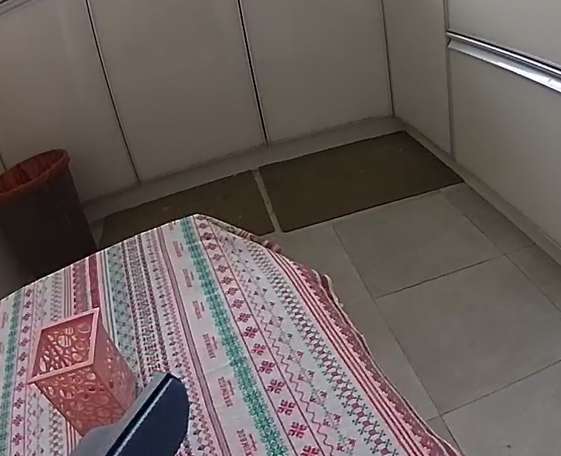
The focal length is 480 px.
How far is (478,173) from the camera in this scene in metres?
1.01

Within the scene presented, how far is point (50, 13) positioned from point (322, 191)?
36.01 inches

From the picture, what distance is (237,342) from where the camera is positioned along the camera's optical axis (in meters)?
0.51

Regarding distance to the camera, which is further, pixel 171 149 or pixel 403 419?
pixel 171 149

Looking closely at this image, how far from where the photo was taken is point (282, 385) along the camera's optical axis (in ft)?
1.46

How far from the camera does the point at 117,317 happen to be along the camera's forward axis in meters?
0.59

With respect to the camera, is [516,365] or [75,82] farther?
[75,82]

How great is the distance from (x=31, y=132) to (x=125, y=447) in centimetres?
139.2

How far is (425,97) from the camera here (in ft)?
3.84

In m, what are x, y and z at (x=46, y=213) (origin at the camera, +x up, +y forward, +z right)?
(0.039, 1.103, -0.594)

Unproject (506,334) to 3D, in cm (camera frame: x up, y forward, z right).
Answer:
(-18.4, 73.5, 38.0)

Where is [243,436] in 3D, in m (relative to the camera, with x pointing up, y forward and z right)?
(-0.187, 0.407, -0.040)

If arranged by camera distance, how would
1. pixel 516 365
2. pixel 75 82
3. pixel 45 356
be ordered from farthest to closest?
pixel 75 82 > pixel 516 365 > pixel 45 356

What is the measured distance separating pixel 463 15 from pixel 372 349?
68.0 cm

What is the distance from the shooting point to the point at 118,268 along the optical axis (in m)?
0.68

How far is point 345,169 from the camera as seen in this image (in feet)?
4.50

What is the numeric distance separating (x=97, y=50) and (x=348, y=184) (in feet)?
2.60

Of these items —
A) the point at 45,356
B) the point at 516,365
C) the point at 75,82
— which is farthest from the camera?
the point at 75,82

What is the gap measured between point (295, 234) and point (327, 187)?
23.2 cm

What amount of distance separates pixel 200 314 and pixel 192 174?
36.15 inches

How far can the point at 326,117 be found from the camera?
1.41 meters

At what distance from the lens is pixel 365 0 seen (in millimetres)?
1236

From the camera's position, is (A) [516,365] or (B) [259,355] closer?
(B) [259,355]
